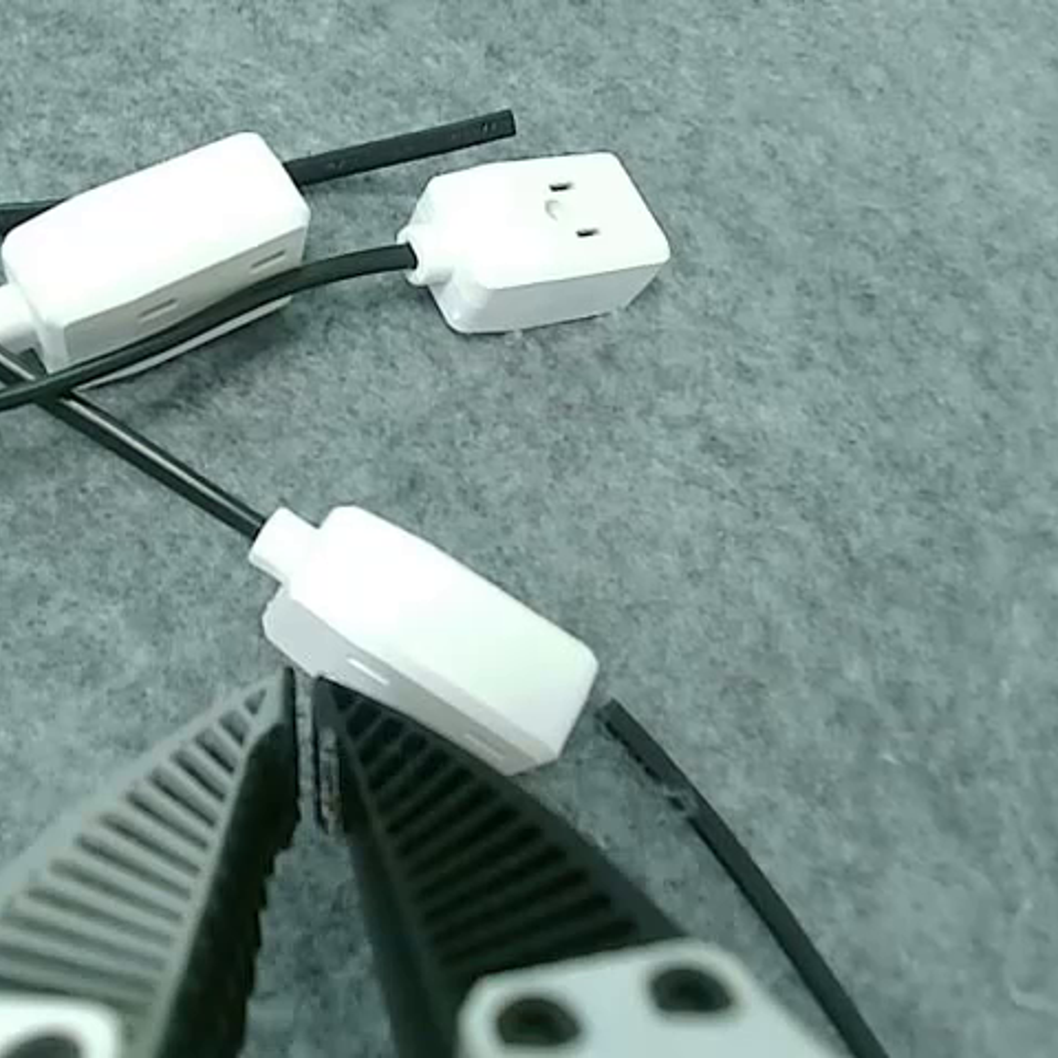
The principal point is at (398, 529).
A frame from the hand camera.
### camera frame is x right, y down, z forward. where is the white corded socket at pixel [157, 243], in metres?
(-0.039, -0.048, 0.163)

### how far is the white plug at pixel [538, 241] from the camera along each axis (x right, y down, z forward)? give three numbers in metres.
(0.028, -0.058, 0.197)

